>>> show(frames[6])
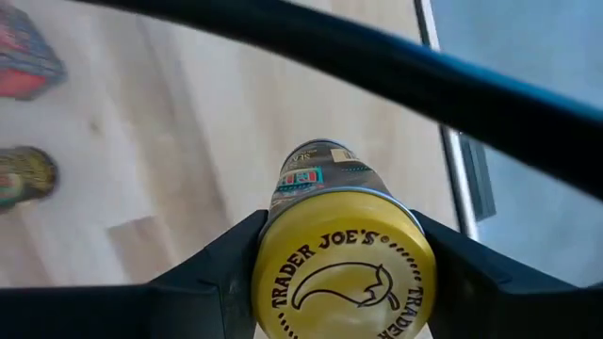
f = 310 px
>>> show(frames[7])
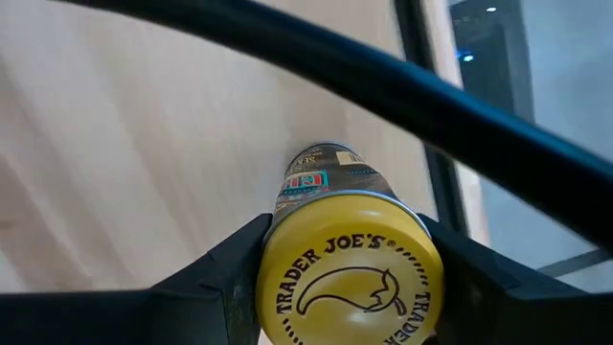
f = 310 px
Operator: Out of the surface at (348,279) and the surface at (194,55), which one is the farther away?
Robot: The surface at (194,55).
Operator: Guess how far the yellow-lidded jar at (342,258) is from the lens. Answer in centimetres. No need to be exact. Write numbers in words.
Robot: Eight centimetres.
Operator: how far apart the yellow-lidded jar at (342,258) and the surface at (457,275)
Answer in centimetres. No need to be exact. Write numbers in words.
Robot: Three centimetres.
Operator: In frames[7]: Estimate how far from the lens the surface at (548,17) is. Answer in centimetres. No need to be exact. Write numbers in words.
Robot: Ninety-one centimetres.
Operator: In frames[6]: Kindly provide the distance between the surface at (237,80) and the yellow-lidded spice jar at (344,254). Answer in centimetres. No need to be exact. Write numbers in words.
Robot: Twenty centimetres.
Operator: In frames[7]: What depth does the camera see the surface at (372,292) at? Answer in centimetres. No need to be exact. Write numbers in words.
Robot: Eight centimetres.
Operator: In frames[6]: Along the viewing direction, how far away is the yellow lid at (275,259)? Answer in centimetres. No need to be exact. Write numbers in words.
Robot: Eight centimetres.
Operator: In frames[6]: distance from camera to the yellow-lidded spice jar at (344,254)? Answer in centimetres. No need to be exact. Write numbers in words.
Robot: Eight centimetres.
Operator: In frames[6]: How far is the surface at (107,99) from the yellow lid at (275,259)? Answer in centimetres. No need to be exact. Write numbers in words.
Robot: Twenty-six centimetres.
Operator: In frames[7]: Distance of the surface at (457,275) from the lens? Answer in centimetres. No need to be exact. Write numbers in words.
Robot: Seven centimetres.
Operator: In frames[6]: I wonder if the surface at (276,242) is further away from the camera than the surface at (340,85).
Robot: No.
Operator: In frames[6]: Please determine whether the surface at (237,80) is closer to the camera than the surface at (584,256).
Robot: Yes.
